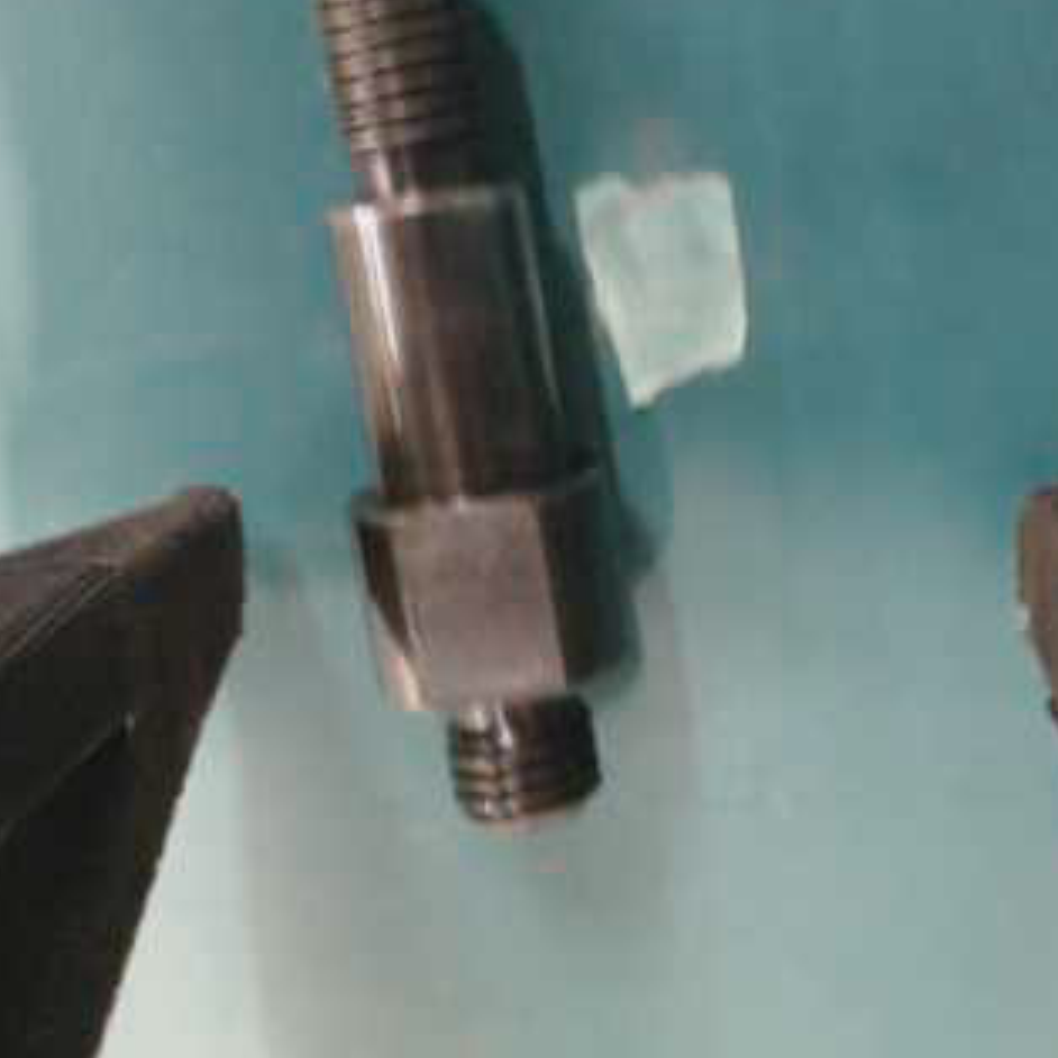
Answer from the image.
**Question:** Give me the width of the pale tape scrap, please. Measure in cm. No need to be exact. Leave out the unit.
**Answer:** 1

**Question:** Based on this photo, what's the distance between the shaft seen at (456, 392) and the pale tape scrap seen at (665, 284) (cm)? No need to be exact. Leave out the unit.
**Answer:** 2

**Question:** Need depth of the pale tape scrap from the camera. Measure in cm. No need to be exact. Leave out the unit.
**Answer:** 15

